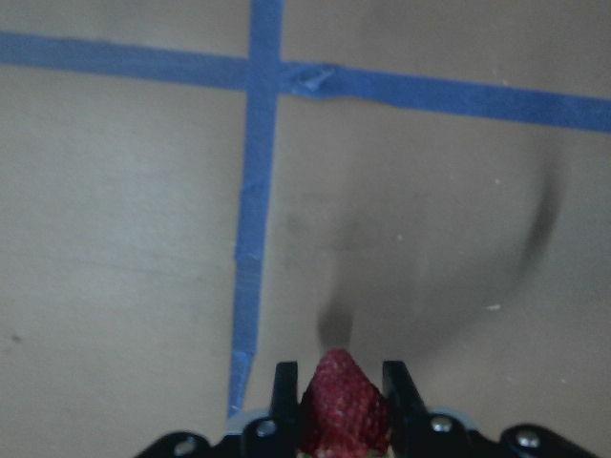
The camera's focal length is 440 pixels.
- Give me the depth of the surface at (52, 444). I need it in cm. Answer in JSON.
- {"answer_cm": 19.6}
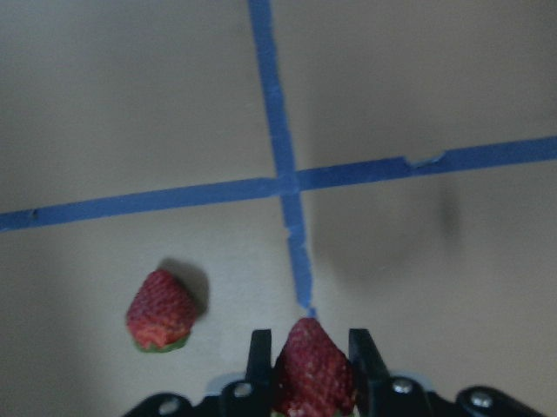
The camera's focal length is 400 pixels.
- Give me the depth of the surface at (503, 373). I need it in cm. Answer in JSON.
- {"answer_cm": 19.0}
